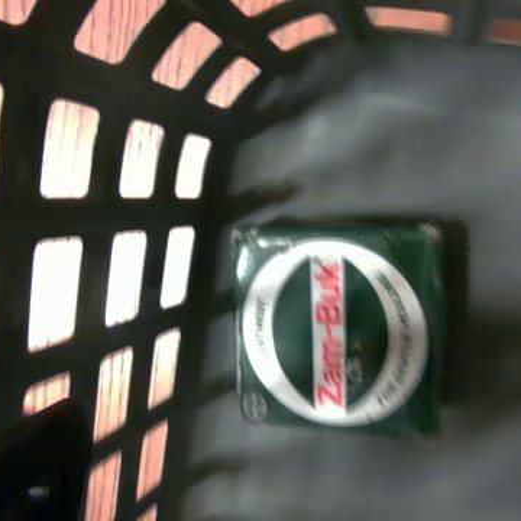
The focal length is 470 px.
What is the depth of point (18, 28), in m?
0.08
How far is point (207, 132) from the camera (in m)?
0.14
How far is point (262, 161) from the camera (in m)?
0.16
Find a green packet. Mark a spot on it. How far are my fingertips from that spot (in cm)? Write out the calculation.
Where the fingertips would meet: at (307, 427), depth ≈ 9.5 cm
Green packet: at (342, 308), depth ≈ 13.7 cm
Forward = object depth - fingertip depth = 13.7 - 9.5 = 4.2 cm
Right of the fingertips ≈ 1.0 cm
Down from the fingertips ≈ -2.0 cm
Distance = √(forward² + right² + down²) = √(4.2² + 1.0² + (-2.0)²) = 4.8 cm
